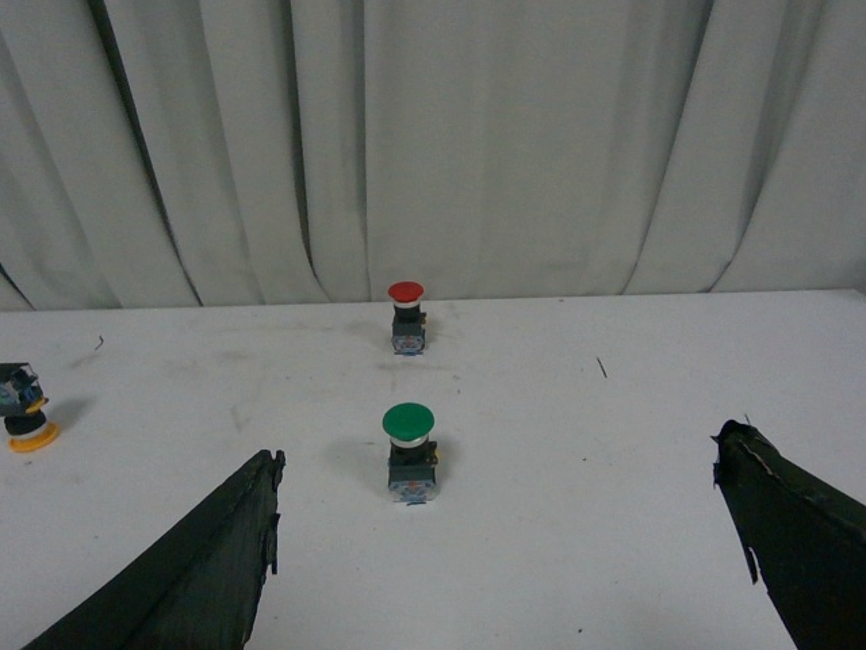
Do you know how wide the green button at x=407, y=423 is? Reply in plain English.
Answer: In reality, the green button at x=407, y=423 is 36 mm wide.
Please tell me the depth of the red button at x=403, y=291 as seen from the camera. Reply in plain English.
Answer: The red button at x=403, y=291 appears at a camera distance of 581 mm.
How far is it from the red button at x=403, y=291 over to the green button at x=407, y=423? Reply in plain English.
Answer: The straight-line distance between the red button at x=403, y=291 and the green button at x=407, y=423 is 220 mm.
